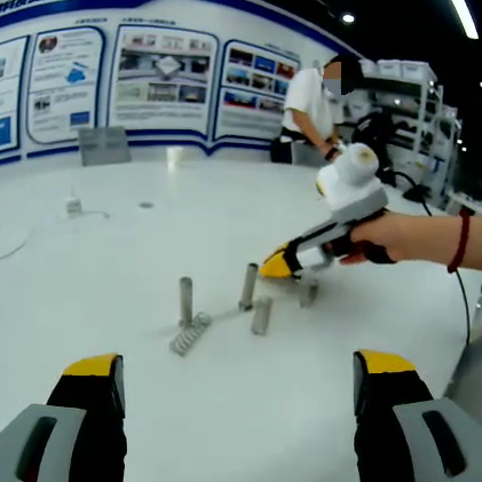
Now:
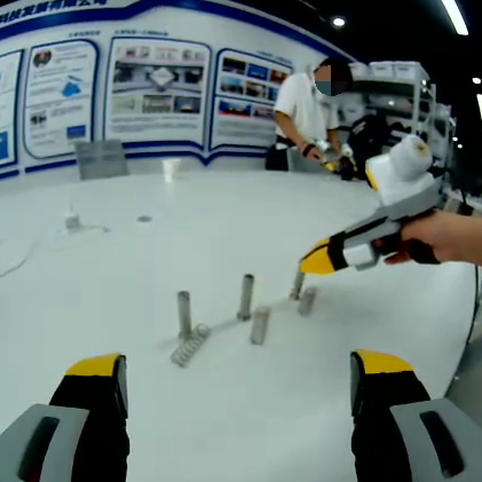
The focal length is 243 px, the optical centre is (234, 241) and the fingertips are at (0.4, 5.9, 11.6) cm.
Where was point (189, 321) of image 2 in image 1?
[190, 309]
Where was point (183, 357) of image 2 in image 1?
[183, 346]
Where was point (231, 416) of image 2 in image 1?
[231, 408]
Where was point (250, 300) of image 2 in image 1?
[252, 289]
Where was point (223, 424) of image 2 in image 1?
[223, 416]
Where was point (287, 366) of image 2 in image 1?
[288, 359]
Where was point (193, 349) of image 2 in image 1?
[193, 338]
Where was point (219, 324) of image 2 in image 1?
[220, 313]
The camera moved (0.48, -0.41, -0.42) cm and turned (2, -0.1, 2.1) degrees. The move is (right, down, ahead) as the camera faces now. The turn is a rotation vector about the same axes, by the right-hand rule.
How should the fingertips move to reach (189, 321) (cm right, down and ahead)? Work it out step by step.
Match in image 1: (190, 309)
Lens distortion: small
Without the rotation = (190, 309) rotated by (-2, 0.1, -2.1) degrees = (193, 320)
Parallax in x = 193 − 189 = 4 px, too small to triangulate
Depth by eye ≈ 22.8 cm
Right of the camera ≈ -4.4 cm
Down from the camera ≈ 7.9 cm
Offset = (right, down, depth) − fingertips = (-4.4, 7.9, 22.8) − (0.4, 5.9, 11.6) = (-4.8, 2.0, 11.2) cm
Between the fingers? no
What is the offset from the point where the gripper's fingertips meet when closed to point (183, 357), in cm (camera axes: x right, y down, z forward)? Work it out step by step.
Match in image 1: (183, 346)
Lens distortion: too large to triangulate
Depth by eye ≈ 21.2 cm
Right of the camera ≈ -4.9 cm
Down from the camera ≈ 11.2 cm
Offset = (right, down, depth) − fingertips = (-4.9, 11.2, 21.2) − (0.4, 5.9, 11.6) = (-5.3, 5.3, 9.6) cm
Between the fingers? no
